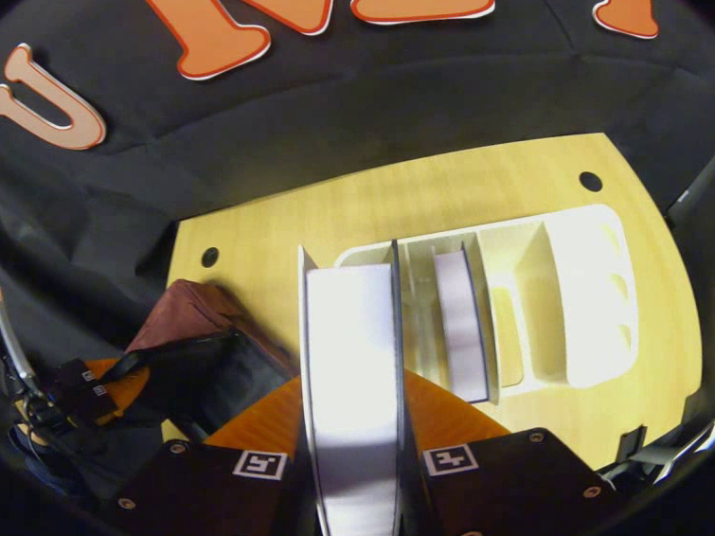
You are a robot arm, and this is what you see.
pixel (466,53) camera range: 0.251 m
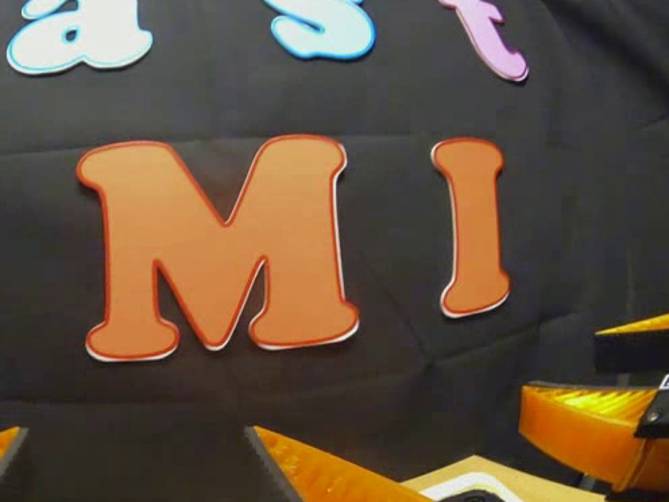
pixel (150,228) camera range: 0.539 m
